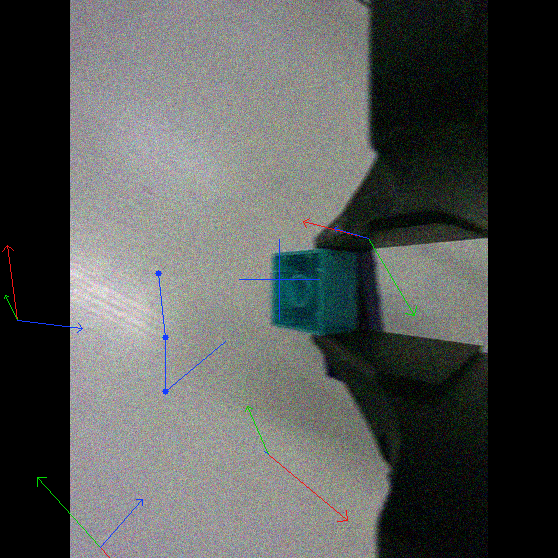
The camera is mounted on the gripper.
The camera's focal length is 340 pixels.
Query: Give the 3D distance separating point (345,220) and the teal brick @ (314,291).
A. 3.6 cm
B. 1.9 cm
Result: A
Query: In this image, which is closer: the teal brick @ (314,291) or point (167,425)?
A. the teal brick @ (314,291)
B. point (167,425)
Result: A
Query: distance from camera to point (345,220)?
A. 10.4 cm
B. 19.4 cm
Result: A
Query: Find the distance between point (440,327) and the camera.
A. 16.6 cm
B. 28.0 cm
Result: B
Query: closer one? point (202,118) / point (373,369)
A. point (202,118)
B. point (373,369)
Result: B
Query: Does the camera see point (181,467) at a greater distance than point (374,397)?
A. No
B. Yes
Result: B
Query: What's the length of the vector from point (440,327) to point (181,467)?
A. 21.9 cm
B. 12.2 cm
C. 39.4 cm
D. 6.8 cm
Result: A
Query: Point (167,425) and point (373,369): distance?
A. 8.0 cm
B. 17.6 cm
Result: B
